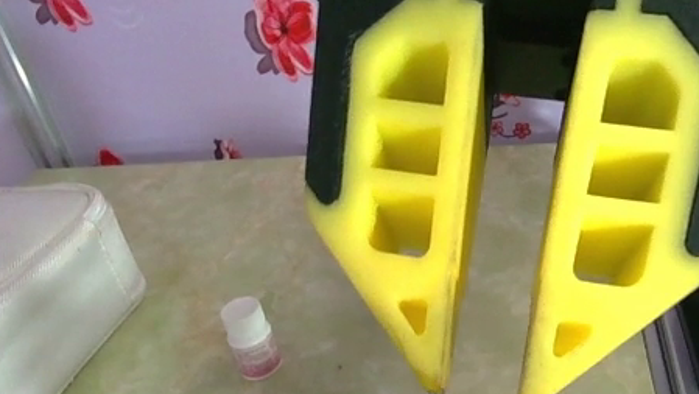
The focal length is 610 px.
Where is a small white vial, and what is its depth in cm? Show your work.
Pixel: (246, 324)
Opposite edges: (237, 300), (264, 378)
Apparent size = √((264 - 237)² + (378 - 300)²) = 83 px
Actual size ≈ 5.6 cm
Distance from the camera = focal length × actual size / apparent size = 610 × 5.6 / 83 = 41.2 cm
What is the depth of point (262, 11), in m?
0.69
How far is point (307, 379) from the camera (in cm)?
40.1
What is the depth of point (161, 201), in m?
0.66
